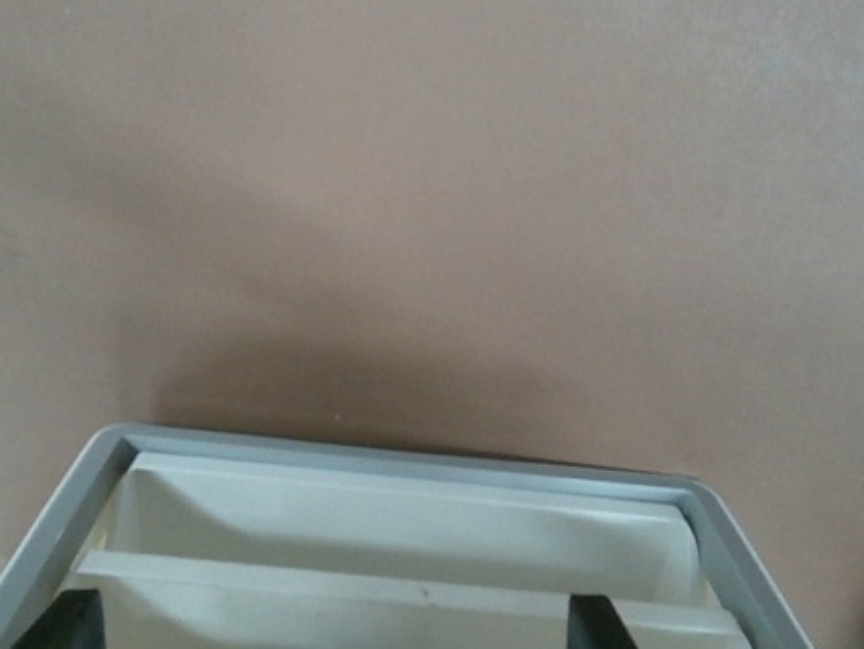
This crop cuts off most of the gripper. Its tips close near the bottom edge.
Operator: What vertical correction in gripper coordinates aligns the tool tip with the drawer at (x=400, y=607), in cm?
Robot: 4.7 down
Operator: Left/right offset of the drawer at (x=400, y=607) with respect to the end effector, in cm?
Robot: 1.6 right
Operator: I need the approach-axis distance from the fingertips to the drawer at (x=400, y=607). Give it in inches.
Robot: 4.8
